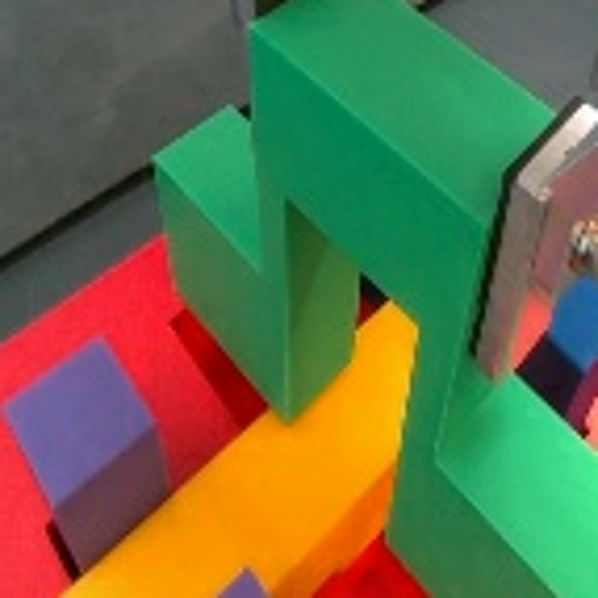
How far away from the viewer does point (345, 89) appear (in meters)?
0.131

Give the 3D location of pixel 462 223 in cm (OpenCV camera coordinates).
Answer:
(2.9, -1.0, 11.4)

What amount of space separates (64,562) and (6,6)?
0.745 ft

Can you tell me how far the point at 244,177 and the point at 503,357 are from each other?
0.345ft

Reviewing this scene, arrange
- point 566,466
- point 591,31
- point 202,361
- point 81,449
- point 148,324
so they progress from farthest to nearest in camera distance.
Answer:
point 591,31, point 202,361, point 148,324, point 81,449, point 566,466

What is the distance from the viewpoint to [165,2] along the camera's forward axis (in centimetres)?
38.7

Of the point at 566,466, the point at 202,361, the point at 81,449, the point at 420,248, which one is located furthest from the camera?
the point at 202,361

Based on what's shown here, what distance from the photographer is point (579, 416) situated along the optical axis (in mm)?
213

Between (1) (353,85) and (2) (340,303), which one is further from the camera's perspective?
(2) (340,303)

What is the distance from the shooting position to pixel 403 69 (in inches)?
5.32

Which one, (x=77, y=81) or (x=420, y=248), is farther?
(x=77, y=81)

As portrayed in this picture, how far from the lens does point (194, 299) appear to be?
230 millimetres

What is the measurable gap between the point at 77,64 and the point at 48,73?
0.61 inches

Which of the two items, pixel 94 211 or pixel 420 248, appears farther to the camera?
pixel 94 211

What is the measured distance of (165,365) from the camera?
0.255 metres

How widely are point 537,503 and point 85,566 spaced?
12.6 centimetres

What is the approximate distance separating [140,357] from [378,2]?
0.150 m

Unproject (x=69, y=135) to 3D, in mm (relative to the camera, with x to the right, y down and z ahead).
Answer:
(-122, -65, 363)

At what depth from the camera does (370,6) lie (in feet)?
0.483

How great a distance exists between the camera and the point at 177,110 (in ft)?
1.283

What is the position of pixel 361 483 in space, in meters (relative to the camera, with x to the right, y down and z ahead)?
(0.019, 0.042, 0.198)

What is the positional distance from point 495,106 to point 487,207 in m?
0.024

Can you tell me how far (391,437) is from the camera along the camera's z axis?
0.677 ft
